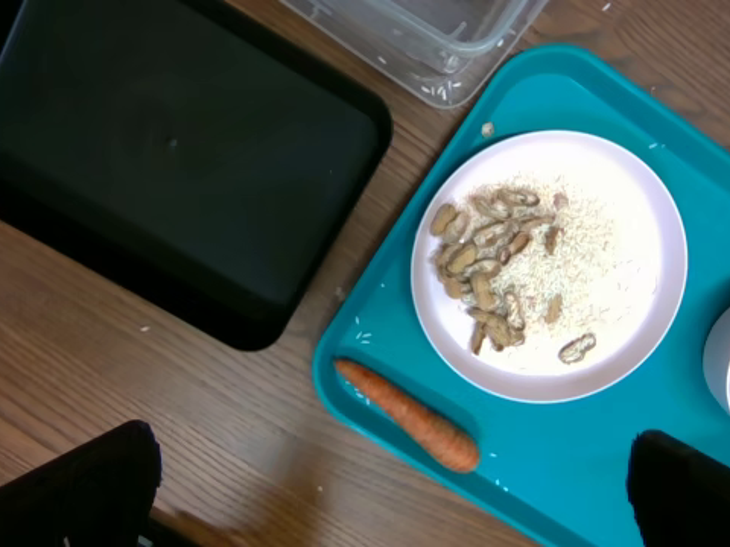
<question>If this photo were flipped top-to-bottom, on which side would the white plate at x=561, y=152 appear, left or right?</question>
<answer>right</answer>
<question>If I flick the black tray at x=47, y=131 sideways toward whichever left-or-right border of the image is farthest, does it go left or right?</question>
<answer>right</answer>
